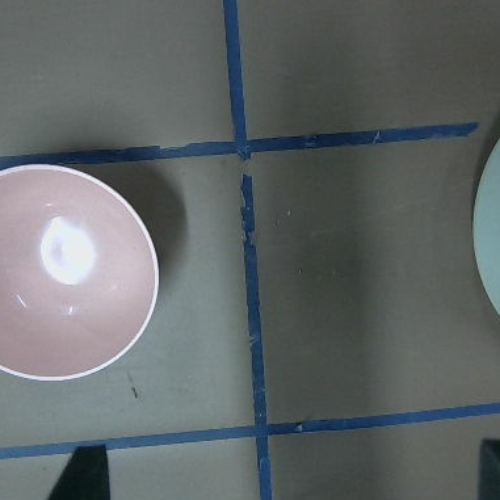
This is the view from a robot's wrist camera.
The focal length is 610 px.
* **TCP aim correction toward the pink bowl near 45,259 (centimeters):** 16 left / 1 up
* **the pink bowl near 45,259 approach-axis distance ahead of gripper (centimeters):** 31
